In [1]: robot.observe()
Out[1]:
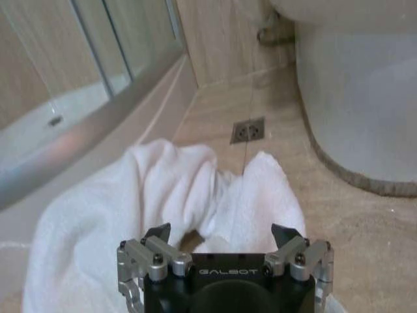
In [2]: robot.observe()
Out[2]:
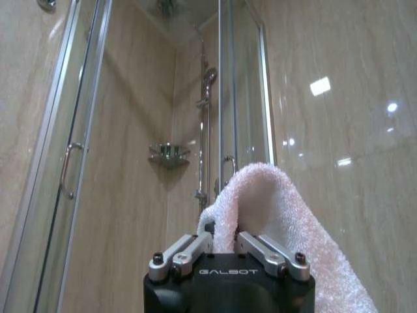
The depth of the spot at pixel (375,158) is 936 millimetres.
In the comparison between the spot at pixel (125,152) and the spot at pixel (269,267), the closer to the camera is the spot at pixel (269,267).
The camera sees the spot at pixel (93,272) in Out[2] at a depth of 1164 millimetres.
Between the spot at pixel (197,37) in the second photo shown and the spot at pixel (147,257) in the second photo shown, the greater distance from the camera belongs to the spot at pixel (197,37) in the second photo shown.
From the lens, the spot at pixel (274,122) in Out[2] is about 1263 millimetres away.
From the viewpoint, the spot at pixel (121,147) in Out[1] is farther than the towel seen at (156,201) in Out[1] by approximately 197 millimetres.
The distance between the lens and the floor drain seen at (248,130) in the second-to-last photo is 656 millimetres.
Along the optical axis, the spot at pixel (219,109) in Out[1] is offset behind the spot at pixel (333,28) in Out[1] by 491 millimetres.
